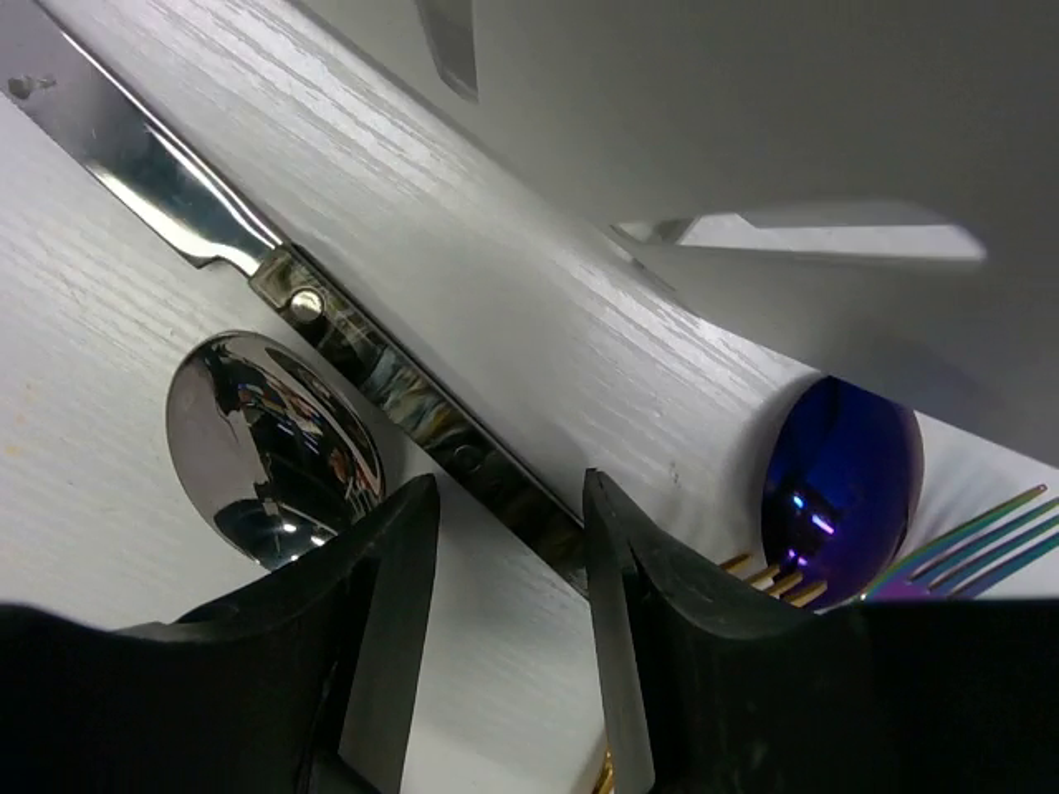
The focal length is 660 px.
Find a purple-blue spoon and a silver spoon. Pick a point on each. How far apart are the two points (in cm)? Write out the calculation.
Purple-blue spoon: pixel (843, 487), depth ≈ 14.5 cm
Silver spoon: pixel (273, 449), depth ≈ 11.9 cm
Difference across the image ≈ 11.7 cm
Depth difference = 14.5 − 11.9 = 2.6 cm
Distance = √(difference across the image² + depth difference²) = √(11.7² + 2.6²) = 12.0 cm
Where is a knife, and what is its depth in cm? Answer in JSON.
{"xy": [416, 416], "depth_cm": 14.4}
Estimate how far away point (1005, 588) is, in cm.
16.7
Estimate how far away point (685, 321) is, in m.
0.146
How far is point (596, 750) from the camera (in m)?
0.175
